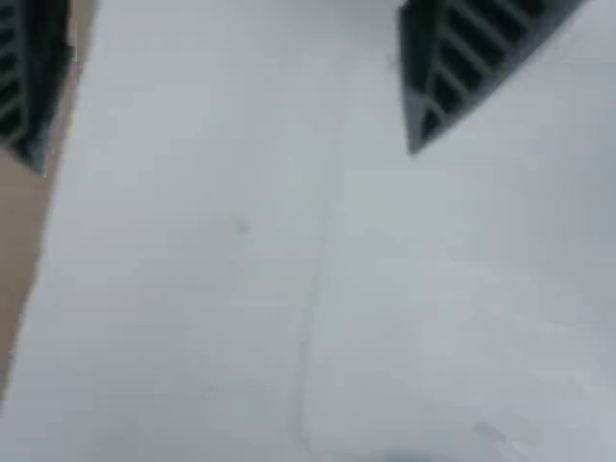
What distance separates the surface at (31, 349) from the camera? approximately 260 millimeters
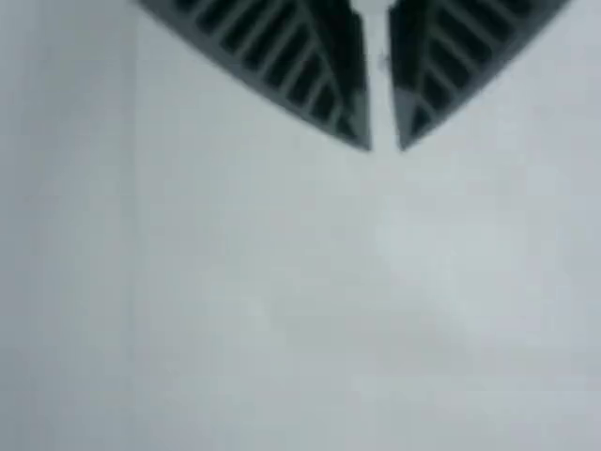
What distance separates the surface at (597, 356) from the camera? approximately 266 millimeters
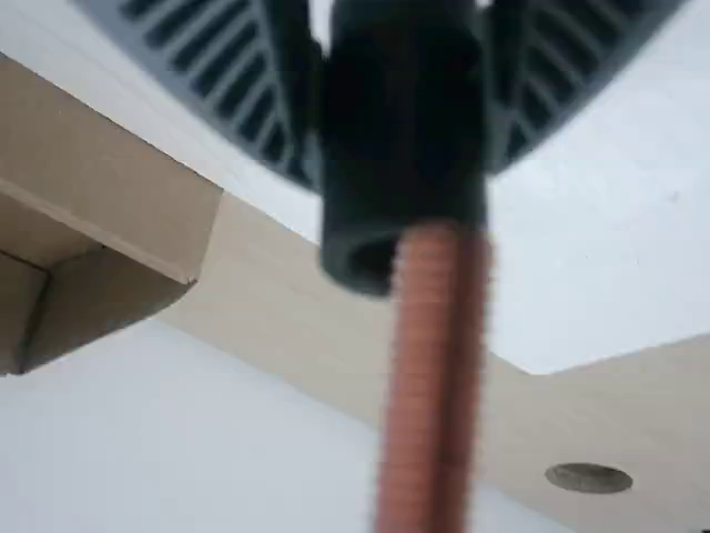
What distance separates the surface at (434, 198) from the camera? approximately 117 millimeters
